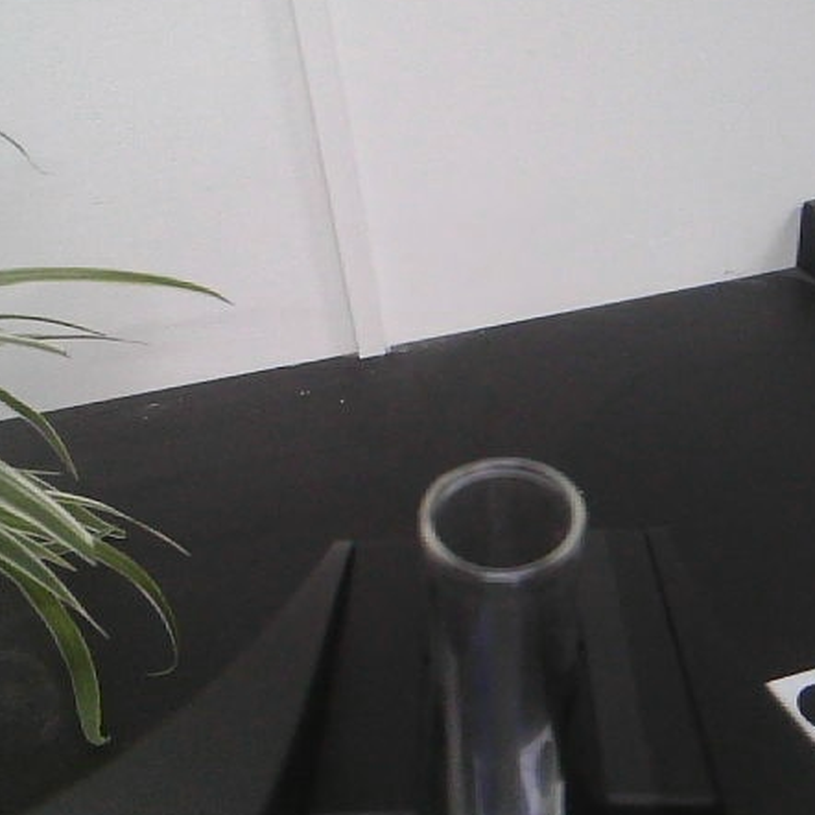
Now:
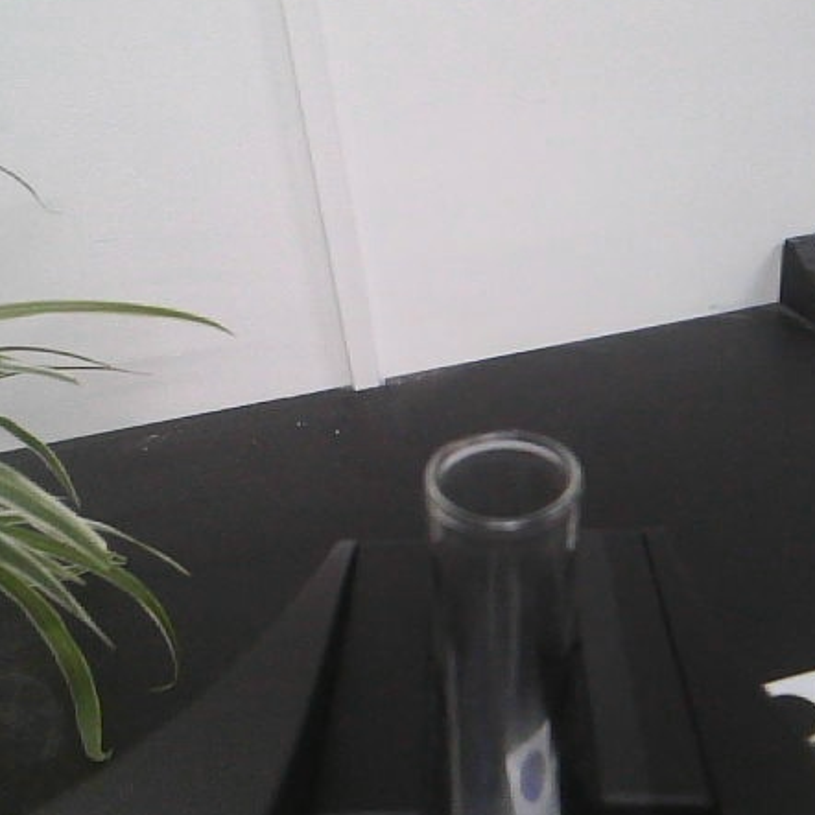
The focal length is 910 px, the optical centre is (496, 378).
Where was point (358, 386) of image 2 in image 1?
[363, 354]
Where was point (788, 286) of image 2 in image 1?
[806, 251]
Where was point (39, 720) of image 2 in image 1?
[36, 701]
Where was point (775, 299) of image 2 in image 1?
[793, 264]
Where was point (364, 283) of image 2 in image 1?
[368, 248]
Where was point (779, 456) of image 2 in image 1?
[798, 428]
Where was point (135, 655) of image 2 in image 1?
[135, 634]
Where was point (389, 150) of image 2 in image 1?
[394, 109]
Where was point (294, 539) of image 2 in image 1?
[298, 513]
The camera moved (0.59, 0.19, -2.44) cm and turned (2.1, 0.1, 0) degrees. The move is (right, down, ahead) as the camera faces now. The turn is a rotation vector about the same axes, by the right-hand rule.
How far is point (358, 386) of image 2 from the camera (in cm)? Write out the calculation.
Match in image 1: (363, 354)
Lens distortion: small
With the camera's turn undone = (363, 354) rotated by (-2.1, -0.1, 0) degrees = (361, 387)
Parallax in x = 361 - 358 = 3 px, too small to triangulate
Depth ≈ 85.5 cm
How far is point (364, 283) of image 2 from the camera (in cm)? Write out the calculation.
Match in image 1: (368, 248)
Lens distortion: small
With the camera's turn undone = (368, 248) rotated by (-2.1, -0.1, 0) degrees = (367, 282)
Parallax in x = 367 - 364 = 3 px, too small to triangulate
Depth ≈ 82.2 cm
